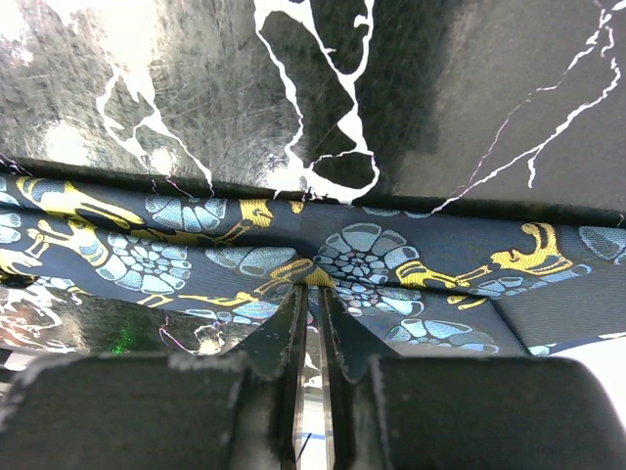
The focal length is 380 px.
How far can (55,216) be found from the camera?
0.424 ft

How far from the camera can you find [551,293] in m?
0.132

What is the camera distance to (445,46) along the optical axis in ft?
0.251

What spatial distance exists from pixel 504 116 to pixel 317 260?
7.2 centimetres

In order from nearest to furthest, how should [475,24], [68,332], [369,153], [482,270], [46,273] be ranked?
[475,24]
[369,153]
[482,270]
[46,273]
[68,332]

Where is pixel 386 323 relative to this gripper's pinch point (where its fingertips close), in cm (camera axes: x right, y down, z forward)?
(3.1, 1.5, 0.9)

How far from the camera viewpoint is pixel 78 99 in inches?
3.76

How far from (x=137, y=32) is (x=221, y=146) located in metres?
0.031

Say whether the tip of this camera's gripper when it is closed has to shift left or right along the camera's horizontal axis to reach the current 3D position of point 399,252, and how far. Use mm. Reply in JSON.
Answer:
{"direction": "right", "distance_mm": 28}

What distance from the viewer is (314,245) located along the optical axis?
12.6 centimetres

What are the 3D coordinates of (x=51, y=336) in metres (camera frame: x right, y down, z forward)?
(-0.159, 0.058, 0.226)

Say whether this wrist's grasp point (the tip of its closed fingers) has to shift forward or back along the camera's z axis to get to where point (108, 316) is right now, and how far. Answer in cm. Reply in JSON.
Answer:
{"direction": "forward", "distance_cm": 4.6}

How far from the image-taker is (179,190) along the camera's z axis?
117 mm

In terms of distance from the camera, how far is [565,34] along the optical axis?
72mm

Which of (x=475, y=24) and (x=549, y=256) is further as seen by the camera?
(x=549, y=256)

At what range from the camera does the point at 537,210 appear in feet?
0.352

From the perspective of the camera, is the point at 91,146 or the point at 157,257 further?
the point at 157,257

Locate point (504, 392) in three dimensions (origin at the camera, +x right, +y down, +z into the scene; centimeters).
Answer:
(1.6, 1.3, 3.2)

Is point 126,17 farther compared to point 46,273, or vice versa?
point 46,273

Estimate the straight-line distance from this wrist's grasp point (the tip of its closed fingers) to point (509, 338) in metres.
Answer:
0.086

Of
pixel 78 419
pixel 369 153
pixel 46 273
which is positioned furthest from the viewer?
pixel 46 273

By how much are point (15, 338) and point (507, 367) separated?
293mm

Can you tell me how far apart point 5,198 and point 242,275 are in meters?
0.081

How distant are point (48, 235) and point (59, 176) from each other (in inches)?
1.11

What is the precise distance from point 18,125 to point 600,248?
0.168 m

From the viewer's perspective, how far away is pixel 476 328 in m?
0.154

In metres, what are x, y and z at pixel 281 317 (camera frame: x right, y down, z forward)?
(-0.010, 0.022, 0.105)
